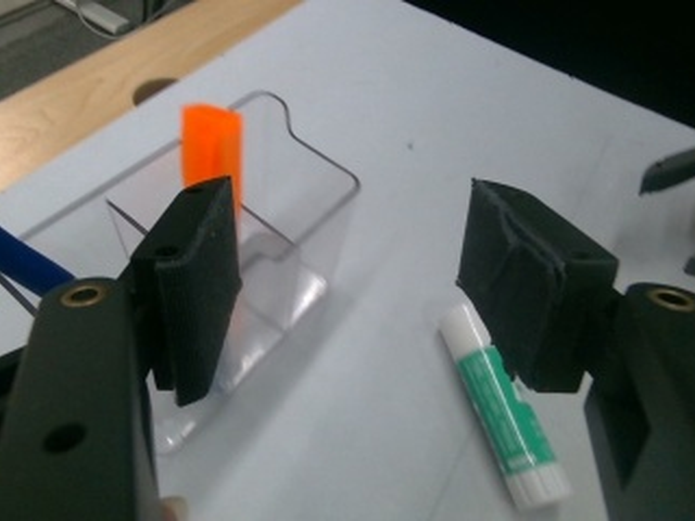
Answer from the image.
### Guess how far the point at <268, 404> is from the lens.
A) 0.389 m
B) 0.228 m
B

### What's the 3D distance the point at <411, 120> to the point at <185, 339>?
A) 1.030 m
B) 0.579 m
C) 0.326 m
D) 1.832 m
C

### How far does the point at <378, 348> lie from the point of view of this shot?
A) 0.256 m
B) 0.142 m
C) 0.044 m
D) 0.079 m
A

